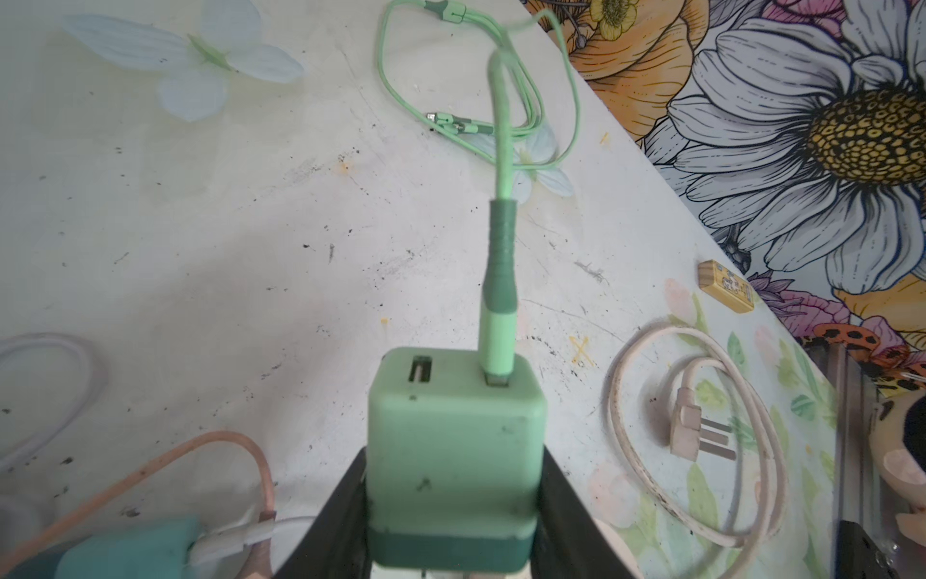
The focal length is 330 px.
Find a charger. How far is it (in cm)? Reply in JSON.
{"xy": [454, 440], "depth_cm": 7.0}
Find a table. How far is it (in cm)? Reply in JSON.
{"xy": [201, 252], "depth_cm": 17.0}
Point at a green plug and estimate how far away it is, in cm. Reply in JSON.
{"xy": [495, 351], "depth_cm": 7.3}
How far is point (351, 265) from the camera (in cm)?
19.9
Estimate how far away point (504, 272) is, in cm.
7.1
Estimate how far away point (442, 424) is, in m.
0.070
